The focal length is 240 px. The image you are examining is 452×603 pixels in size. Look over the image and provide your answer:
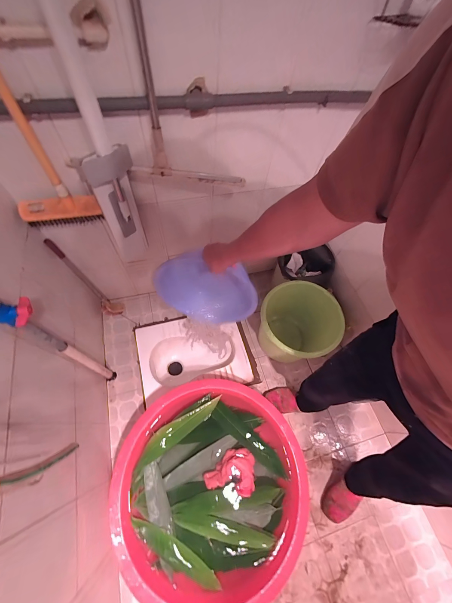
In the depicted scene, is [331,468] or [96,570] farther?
[331,468]

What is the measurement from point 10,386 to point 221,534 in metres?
0.81

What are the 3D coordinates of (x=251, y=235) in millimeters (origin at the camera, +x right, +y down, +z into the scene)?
(47, -125, 450)

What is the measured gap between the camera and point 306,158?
0.82 metres

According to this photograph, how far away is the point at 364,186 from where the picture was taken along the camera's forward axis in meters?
0.24

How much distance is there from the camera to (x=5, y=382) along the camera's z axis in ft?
1.74

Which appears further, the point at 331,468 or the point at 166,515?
the point at 331,468

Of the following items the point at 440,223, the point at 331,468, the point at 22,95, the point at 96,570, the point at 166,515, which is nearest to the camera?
the point at 440,223

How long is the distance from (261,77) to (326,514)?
1480 mm

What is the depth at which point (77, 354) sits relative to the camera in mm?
812

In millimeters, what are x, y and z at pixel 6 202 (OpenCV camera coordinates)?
(-624, -282, 680)

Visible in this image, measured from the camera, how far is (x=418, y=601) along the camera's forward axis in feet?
2.85

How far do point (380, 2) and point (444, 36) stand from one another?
0.65 m

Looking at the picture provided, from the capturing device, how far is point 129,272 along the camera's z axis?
42.57 inches

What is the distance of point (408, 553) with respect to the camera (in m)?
0.91

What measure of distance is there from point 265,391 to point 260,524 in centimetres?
47.5

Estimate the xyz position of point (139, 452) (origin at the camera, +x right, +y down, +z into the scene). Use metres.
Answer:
(-0.324, 0.564, 0.894)

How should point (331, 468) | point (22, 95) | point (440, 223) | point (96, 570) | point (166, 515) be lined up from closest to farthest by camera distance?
point (440, 223) → point (22, 95) → point (96, 570) → point (166, 515) → point (331, 468)

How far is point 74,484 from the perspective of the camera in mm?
705

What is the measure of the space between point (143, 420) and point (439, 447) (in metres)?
0.88

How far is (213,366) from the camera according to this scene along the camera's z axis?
1265 mm

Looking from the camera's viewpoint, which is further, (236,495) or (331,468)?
(331,468)

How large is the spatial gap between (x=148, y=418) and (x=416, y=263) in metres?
0.97
